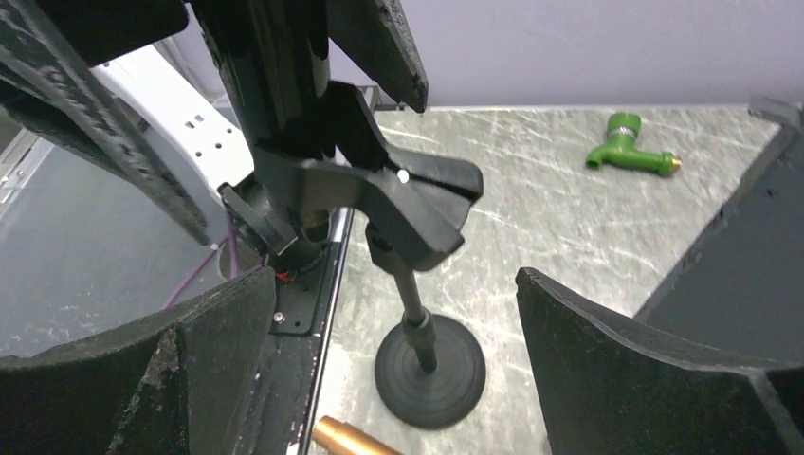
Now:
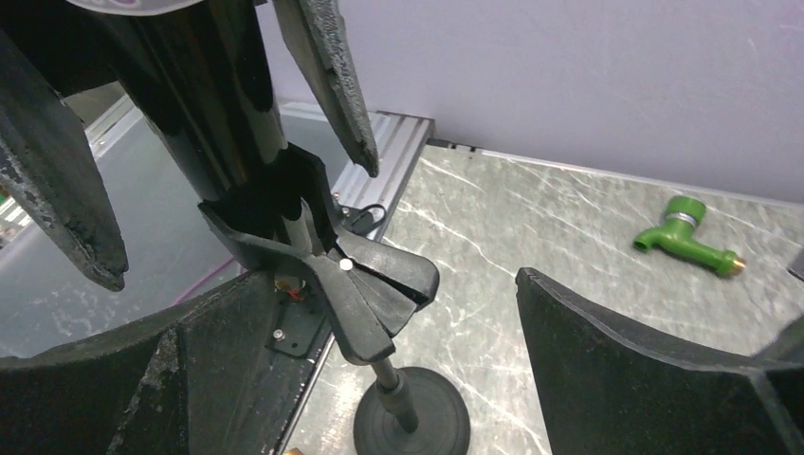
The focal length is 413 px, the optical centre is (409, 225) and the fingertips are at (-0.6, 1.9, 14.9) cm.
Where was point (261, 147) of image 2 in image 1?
[315, 80]
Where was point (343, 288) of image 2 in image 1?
[408, 197]
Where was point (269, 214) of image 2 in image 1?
[315, 147]
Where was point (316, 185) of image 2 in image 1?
[359, 114]
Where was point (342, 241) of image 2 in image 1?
[393, 156]
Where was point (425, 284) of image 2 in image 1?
[473, 182]
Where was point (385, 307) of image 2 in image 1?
[446, 208]
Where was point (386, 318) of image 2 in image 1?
[449, 217]
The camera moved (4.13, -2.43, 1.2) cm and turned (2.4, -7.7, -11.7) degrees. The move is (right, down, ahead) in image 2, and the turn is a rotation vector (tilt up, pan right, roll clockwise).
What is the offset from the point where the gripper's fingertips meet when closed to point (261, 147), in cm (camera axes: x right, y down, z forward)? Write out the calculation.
Same point in image 1: (315, 80)
Lens distortion: small
Corrected for the turn = (315, 80) rotated by (-2.4, 7.7, 11.7) degrees = (401, 91)
Shift in x = 401 - 261 = 140 px
Pixels from centre = 401 - 409 = -8 px
Depth = (focal length * move right - pixels from centre * move ahead) / shift = (413 * 4.13 - (-8) * 1.2) / 140 = (1705.69 - (-9.6)) / 140 = 1715.29 / 140 = 12.3 cm
Right of the camera = (x - centre x) * depth / focal length = (261 - 409) * 12.3 / 413 = -4.4 cm
Down from the camera = (y - centre y) * depth / focal length = (147 - 225) * 12.3 / 413 = -2.3 cm
From the fingertips = (right, down, depth) - fingertips = (-4.4, -2.3, 12.3) - (-0.6, 1.9, 14.9) = (-3.8, -4.2, -2.6) cm
Between the fingers? no
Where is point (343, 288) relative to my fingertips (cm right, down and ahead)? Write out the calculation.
Same point in image 1: (408, 197)
Lens distortion: small
Corrected for the turn = (408, 197) rotated by (-2.4, 7.7, 11.7) degrees = (467, 220)
Shift in x = 467 - 343 = 124 px
Pixels from centre = 467 - 409 = 58 px
Depth = (focal length * move right - pixels from centre * move ahead) / shift = (413 * 4.13 - 58 * 1.2) / 124 = (1705.69 - 69.6) / 124 = 1636.09 / 124 = 13.2 cm
Right of the camera = (x - centre x) * depth / focal length = (343 - 409) * 13.2 / 413 = -2.1 cm
Down from the camera = (y - centre y) * depth / focal length = (288 - 225) * 13.2 / 413 = 2.0 cm
From the fingertips = (right, down, depth) - fingertips = (-2.1, 2.0, 13.2) - (-0.6, 1.9, 14.9) = (-1.5, 0.1, -1.7) cm
Between the fingers? maybe
